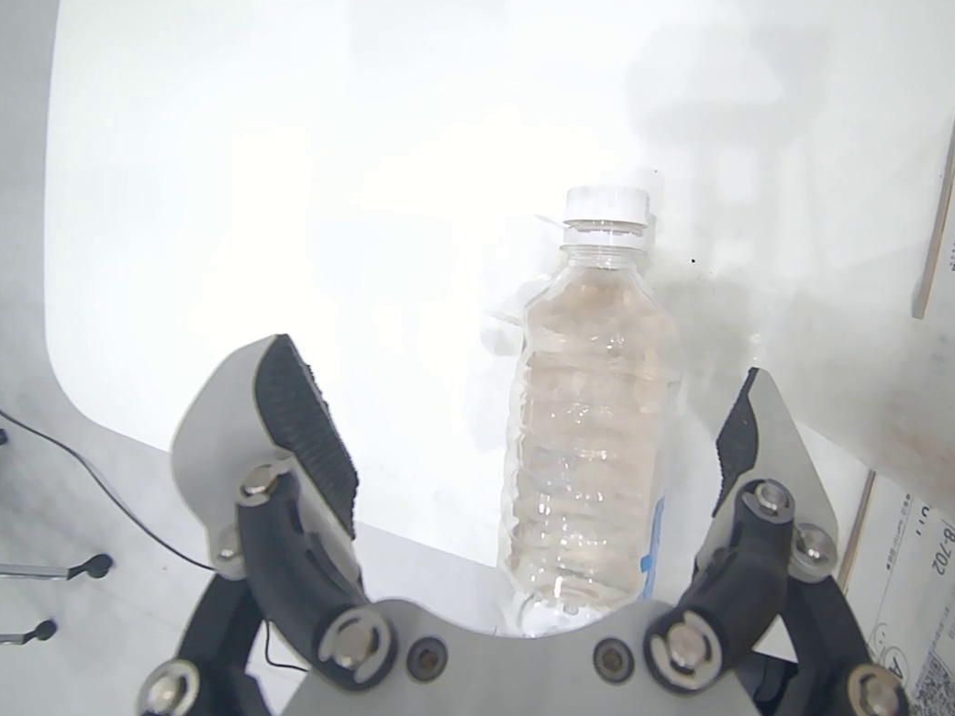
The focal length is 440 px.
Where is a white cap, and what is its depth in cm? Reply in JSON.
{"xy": [587, 203], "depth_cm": 15.0}
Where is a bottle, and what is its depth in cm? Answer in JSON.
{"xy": [599, 361], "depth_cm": 15.0}
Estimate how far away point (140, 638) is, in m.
1.182
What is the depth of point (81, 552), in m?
1.160
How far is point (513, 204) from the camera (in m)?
0.193
